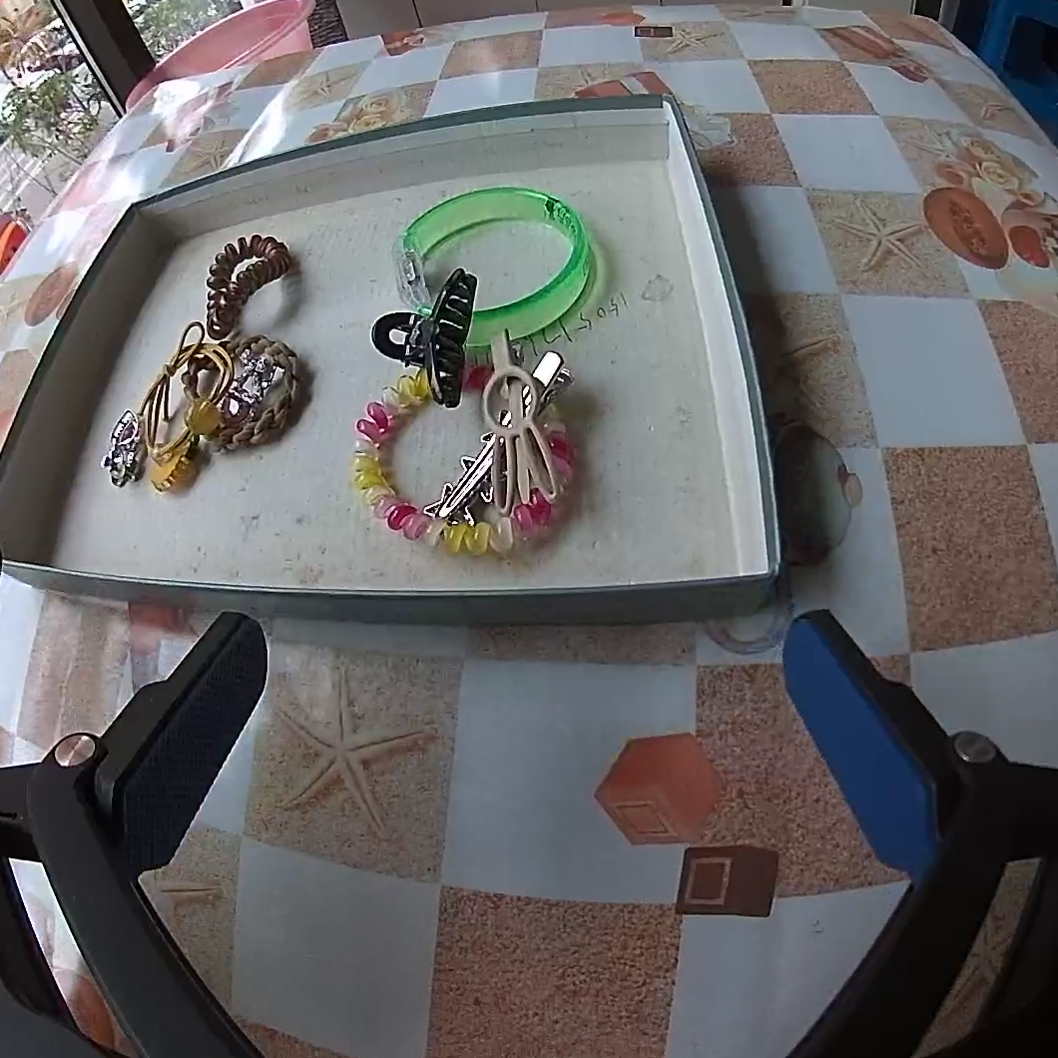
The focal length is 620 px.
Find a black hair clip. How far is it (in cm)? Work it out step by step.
Location: (430, 341)
Edges: (373, 325), (467, 339)
Size in pixels = √((467 - 373)² + (339 - 325)²) = 95 px
True size ≈ 3.1 cm
Depth = focal length × true size / size in pixels = 620 × 3.1 / 95 = 20.2 cm
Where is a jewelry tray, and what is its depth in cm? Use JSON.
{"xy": [664, 530], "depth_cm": 17.2}
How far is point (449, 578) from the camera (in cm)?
17.4
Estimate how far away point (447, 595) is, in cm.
13.7
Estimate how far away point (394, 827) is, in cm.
14.3
